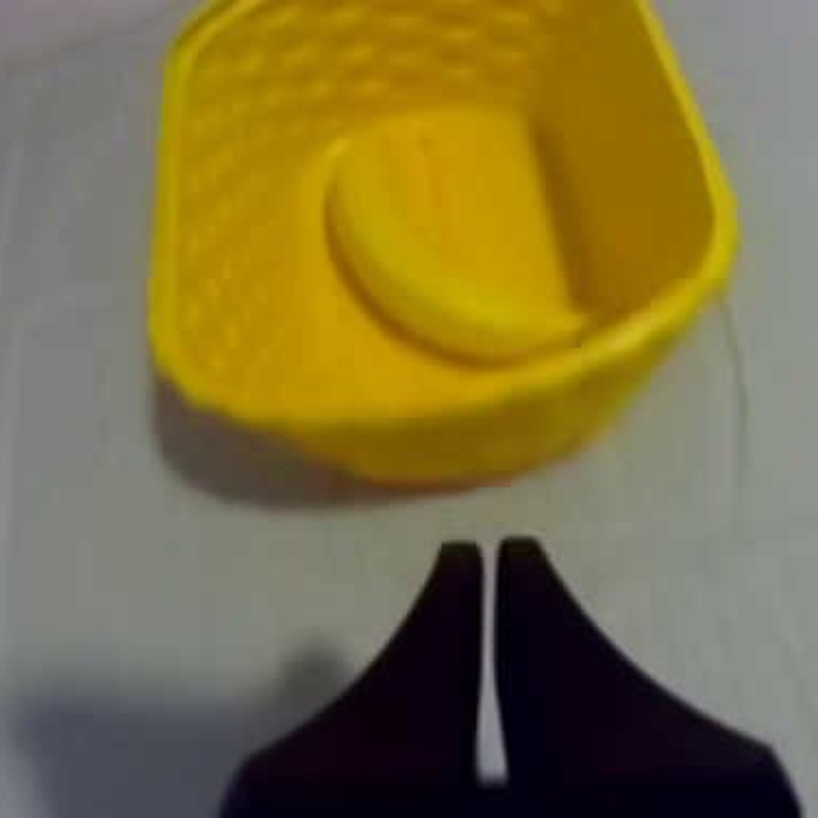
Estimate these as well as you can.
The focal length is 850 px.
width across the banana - 0.099 m
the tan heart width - tan heart not visible
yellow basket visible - Y
